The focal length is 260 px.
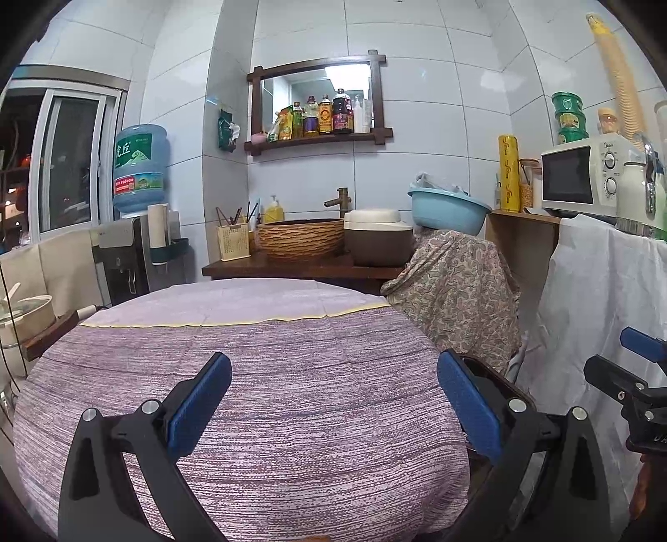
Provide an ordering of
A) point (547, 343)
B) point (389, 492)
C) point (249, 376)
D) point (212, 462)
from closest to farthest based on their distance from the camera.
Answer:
point (389, 492) < point (212, 462) < point (249, 376) < point (547, 343)

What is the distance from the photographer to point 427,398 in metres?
0.26

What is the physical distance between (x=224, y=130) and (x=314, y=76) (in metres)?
0.60

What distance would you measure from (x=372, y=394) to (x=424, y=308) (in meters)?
0.61

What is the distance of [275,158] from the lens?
1.24m

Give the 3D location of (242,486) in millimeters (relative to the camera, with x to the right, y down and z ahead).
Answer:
(-78, 175, 153)

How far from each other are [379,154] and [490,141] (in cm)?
62.0

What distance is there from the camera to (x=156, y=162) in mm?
816

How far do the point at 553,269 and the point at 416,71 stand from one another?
117.3 cm

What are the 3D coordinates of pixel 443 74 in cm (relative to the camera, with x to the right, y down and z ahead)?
(58.4, -109.9, 94.2)

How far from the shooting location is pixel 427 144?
1096 millimetres

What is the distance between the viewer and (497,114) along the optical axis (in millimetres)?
956

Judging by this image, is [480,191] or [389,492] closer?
[389,492]

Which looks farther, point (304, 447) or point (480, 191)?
point (480, 191)

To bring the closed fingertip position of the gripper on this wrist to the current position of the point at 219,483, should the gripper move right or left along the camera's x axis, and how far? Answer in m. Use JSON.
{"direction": "left", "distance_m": 0.099}

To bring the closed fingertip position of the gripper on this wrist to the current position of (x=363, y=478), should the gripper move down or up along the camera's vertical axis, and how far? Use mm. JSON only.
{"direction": "down", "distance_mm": 134}

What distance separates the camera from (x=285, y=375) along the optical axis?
12.35 inches

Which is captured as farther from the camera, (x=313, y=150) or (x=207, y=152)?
(x=313, y=150)

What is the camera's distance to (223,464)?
6.78 inches

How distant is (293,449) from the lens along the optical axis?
0.20 meters

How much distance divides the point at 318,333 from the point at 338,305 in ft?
0.40

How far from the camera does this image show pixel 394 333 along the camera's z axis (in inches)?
16.54

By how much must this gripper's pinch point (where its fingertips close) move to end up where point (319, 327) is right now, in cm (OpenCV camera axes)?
(-2.6, 5.0, 31.8)

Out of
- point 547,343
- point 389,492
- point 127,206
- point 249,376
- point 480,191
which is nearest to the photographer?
point 389,492

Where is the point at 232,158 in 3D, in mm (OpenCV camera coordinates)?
(-517, -613, 1119)

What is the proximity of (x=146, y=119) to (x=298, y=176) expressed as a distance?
94.2cm

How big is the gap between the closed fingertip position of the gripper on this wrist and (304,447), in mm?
146
